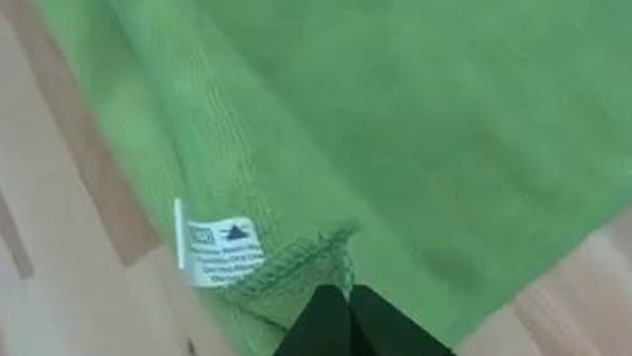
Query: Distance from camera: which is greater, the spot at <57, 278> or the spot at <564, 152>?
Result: spot at <57, 278>
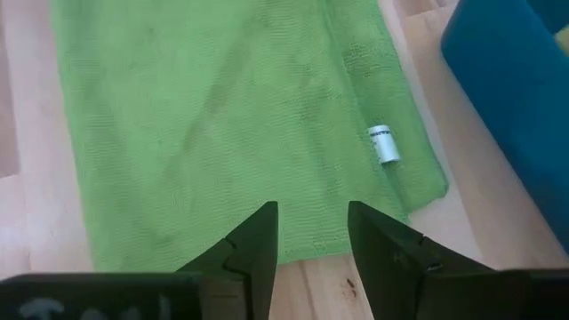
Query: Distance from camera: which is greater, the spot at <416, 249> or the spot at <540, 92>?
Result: spot at <540, 92>
